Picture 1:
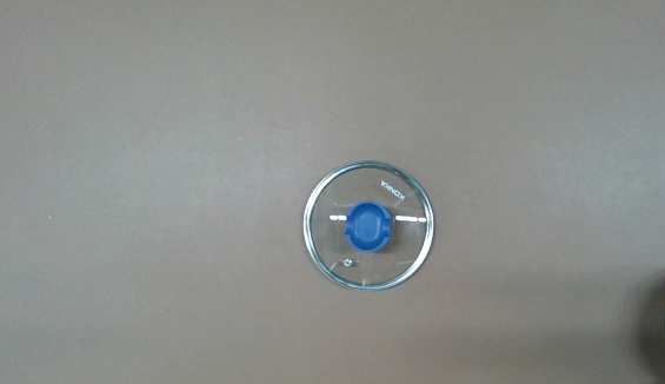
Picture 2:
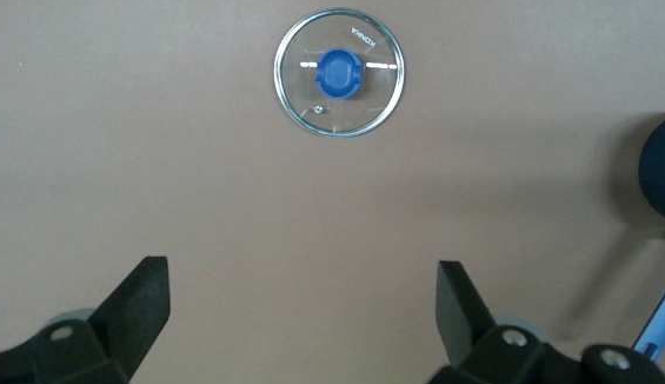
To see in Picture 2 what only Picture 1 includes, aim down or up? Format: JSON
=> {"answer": "up"}
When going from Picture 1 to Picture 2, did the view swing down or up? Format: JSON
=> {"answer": "down"}
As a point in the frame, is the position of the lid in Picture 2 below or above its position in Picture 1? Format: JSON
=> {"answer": "above"}
